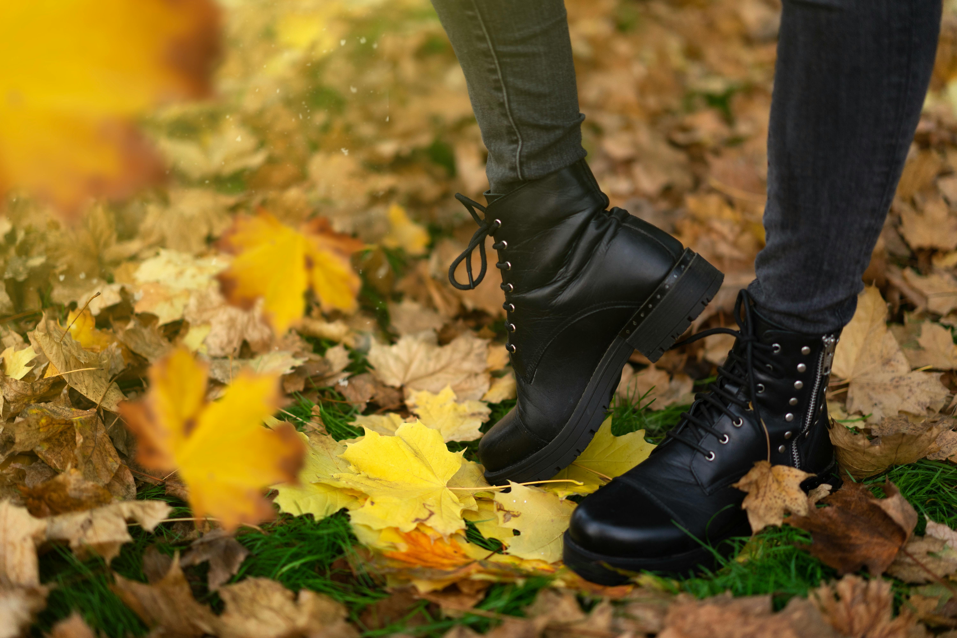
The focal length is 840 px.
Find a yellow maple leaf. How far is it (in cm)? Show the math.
Pixel: (214, 438)
Opposite edges: (149, 381), (272, 509)
Size in pixels = √((272 - 149)² + (509 - 381)²) = 178 px
Real size ≈ 11.7 cm
Depth = focal length · real size / size in pixels = 840 · 11.7 / 178 = 55.2 cm
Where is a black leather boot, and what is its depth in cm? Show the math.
Pixel: (575, 313)
Opposite edges: (535, 479), (587, 166)
Size in pixels = √((587 - 535)² + (479 - 166)²) = 317 px
Real size ≈ 26.4 cm
Depth = focal length · real size / size in pixels = 840 · 26.4 / 317 = 70.0 cm
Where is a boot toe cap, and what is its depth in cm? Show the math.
Pixel: (626, 524)
Opposite edges: (572, 513), (697, 543)
Size in pixels = √((697 - 572)² + (543 - 513)²) = 129 px
Real size ≈ 9.4 cm
Depth = focal length · real size / size in pixels = 840 · 9.4 / 129 = 61.2 cm
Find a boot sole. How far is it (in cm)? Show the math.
Pixel: (667, 562)
Opposite edges: (581, 576), (839, 486)
Size in pixels = √((839 - 581)² + (576 - 486)²) = 273 px
Real size ≈ 20.0 cm
Depth = focal length · real size / size in pixels = 840 · 20.0 / 273 = 61.5 cm
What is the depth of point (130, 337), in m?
0.81
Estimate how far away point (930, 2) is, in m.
0.52
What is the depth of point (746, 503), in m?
0.63
